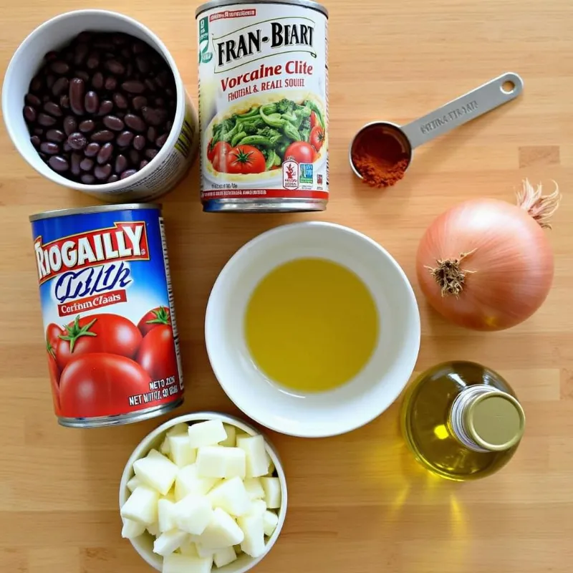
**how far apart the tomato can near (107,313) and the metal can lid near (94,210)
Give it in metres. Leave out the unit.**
0.054

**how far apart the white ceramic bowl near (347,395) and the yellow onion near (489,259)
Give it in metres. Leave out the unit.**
0.120

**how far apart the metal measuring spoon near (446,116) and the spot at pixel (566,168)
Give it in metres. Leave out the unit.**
0.080

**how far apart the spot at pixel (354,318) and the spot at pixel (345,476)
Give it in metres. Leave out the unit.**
0.097

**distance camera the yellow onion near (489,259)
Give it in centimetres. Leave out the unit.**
43.3

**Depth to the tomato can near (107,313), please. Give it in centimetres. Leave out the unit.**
42.2

